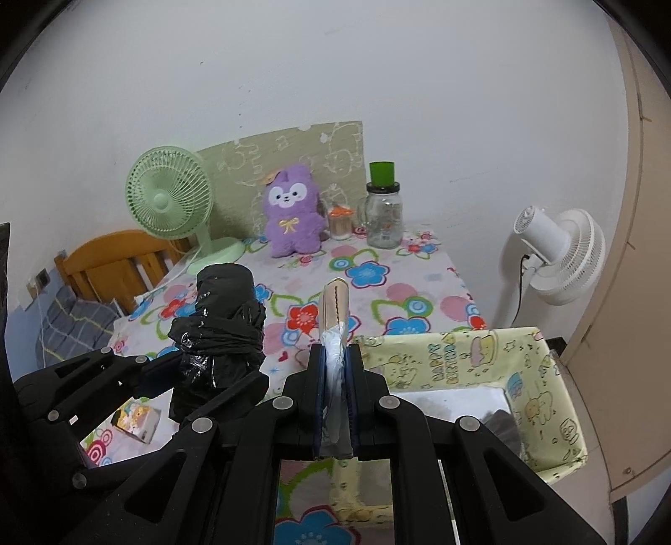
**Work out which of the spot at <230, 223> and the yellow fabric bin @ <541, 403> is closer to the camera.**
the yellow fabric bin @ <541, 403>

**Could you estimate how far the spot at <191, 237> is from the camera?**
28.5 inches

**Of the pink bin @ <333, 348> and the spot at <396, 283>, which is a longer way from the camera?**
pink bin not found

